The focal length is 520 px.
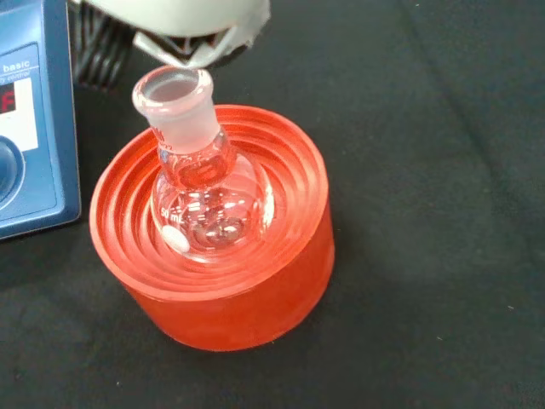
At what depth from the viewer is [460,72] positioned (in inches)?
11.48

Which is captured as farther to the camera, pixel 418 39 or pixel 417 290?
pixel 418 39

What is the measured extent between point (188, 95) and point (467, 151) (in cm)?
15.4

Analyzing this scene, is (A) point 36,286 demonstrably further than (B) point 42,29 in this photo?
No

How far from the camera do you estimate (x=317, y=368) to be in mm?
207

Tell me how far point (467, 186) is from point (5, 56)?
0.24 m

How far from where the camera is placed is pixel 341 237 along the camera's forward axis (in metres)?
0.24

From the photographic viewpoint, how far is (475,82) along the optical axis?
28.5 centimetres

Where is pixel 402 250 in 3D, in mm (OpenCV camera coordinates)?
(57, 20, 232)

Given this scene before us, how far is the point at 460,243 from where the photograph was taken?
230 mm

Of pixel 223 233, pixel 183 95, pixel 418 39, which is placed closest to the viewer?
pixel 183 95

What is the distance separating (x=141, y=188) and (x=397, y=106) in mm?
145

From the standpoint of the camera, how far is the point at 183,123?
0.17 m

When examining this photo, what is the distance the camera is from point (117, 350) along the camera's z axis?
8.77 inches

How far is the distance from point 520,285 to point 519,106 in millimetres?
103

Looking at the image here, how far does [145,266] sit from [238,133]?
0.235 feet

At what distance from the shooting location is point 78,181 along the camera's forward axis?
0.27 m

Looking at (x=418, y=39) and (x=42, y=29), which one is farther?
(x=418, y=39)

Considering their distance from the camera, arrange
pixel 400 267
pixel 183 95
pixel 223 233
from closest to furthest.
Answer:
pixel 183 95, pixel 223 233, pixel 400 267

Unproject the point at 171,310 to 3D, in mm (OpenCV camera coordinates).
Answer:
(-37, 38, 186)

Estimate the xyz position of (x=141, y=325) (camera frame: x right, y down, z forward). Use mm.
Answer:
(-58, 52, 228)

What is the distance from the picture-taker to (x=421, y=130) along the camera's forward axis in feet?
0.89

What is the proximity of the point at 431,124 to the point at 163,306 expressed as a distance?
16.8 centimetres
